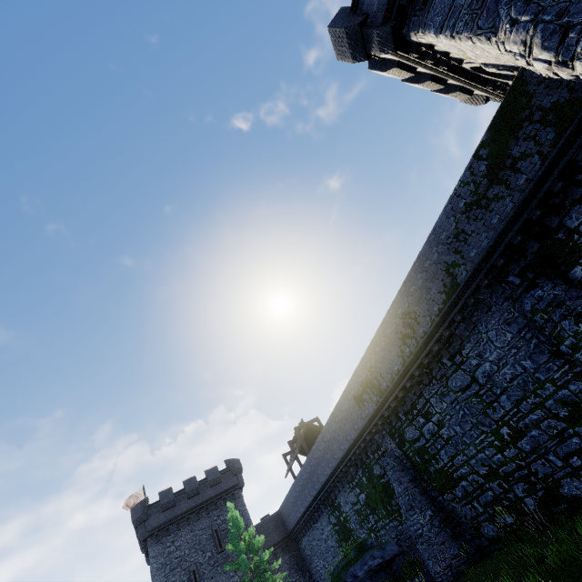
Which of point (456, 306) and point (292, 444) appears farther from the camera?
point (292, 444)

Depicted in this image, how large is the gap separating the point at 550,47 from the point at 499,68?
4.70 metres

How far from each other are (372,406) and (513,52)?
17394 millimetres

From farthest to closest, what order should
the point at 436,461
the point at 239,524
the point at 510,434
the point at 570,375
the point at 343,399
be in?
1. the point at 239,524
2. the point at 343,399
3. the point at 436,461
4. the point at 510,434
5. the point at 570,375

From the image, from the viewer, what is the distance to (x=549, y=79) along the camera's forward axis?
932 centimetres

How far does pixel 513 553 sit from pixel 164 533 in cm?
3148

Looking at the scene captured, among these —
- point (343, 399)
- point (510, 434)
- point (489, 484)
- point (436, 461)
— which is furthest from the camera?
point (343, 399)

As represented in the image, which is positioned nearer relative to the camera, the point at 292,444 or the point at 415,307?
the point at 415,307

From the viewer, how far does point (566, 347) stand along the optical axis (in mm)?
9539

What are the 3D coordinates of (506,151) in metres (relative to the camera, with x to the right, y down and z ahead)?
(7.82, -5.07, 10.58)

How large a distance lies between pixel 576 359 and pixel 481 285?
3.87 metres

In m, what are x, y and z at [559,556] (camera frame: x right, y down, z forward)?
(7.99, 7.91, 8.66)

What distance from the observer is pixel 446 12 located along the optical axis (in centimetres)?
918

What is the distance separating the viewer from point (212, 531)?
99.3 ft

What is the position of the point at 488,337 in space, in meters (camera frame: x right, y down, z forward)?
(8.49, 2.01, 12.48)

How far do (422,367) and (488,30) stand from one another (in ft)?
44.9

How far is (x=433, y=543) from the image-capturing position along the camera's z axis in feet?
48.5

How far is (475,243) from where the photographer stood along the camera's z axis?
11922 mm

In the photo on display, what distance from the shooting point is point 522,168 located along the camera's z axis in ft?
33.6

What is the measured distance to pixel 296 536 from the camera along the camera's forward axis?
3219cm

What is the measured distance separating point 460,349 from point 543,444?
4391mm

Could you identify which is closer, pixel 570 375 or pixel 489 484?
pixel 570 375

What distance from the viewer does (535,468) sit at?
1174 centimetres
